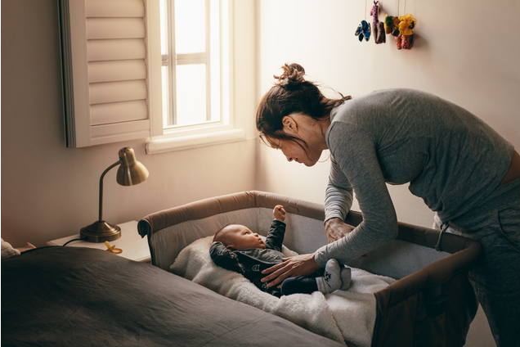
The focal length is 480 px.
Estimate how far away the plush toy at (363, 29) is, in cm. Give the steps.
Edges: (362, 20), (362, 40)
Actual size: about 9.2 cm
Apparent size = 40 - 20 = 20 px
Depth = focal length * actual size / apparent size = 480 * 9.2 / 20 = 220.8 cm
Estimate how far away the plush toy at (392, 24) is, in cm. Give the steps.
Edges: (393, 16), (393, 35)
Actual size: about 8.6 cm
Apparent size = 35 - 16 = 19 px
Depth = focal length * actual size / apparent size = 480 * 8.6 / 19 = 217.3 cm
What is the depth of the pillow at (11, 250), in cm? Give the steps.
Edges: (2, 238), (2, 259)
Actual size: about 7.2 cm
Apparent size = 259 - 238 = 21 px
Depth = focal length * actual size / apparent size = 480 * 7.2 / 21 = 164.6 cm
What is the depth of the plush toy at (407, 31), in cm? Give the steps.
Edges: (408, 13), (403, 48)
Actual size: about 15.4 cm
Apparent size = sqrt((408 - 403)^2 + (48 - 13)^2) = 35 px
Depth = focal length * actual size / apparent size = 480 * 15.4 / 35 = 211.2 cm
